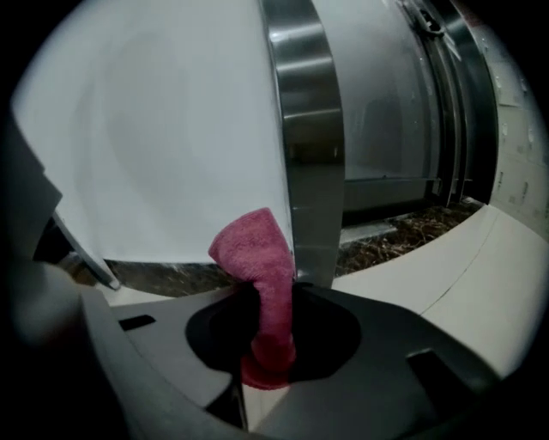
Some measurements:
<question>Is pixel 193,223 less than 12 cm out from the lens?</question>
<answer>No.</answer>
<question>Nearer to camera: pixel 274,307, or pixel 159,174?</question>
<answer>The closer one is pixel 274,307.</answer>
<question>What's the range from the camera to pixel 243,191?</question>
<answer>Roughly 16.9 cm.</answer>
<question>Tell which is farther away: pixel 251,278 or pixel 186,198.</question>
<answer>pixel 186,198</answer>
